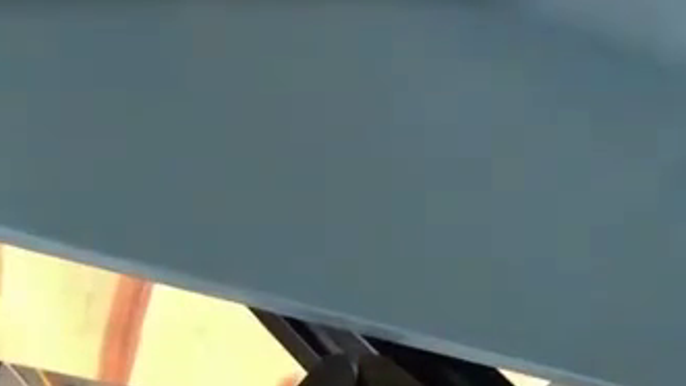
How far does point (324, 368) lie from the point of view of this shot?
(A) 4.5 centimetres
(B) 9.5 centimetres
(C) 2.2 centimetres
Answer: (B) 9.5 centimetres
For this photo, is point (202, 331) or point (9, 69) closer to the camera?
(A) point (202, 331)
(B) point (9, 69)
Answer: (B) point (9, 69)
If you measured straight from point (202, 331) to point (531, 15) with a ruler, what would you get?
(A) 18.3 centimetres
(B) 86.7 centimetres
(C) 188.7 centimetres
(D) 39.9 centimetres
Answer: (A) 18.3 centimetres
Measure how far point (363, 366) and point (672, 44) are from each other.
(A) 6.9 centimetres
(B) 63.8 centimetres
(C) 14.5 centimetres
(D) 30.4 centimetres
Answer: (C) 14.5 centimetres
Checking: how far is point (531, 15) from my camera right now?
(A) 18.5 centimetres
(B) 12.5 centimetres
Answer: (A) 18.5 centimetres
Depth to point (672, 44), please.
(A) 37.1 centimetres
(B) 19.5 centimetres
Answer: (B) 19.5 centimetres
